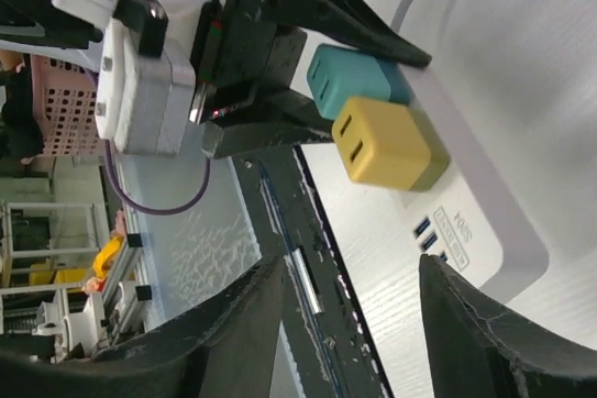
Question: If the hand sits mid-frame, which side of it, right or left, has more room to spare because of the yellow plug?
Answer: left

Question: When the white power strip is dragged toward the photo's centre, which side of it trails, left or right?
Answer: right

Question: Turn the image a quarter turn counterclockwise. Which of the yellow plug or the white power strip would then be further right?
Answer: the white power strip

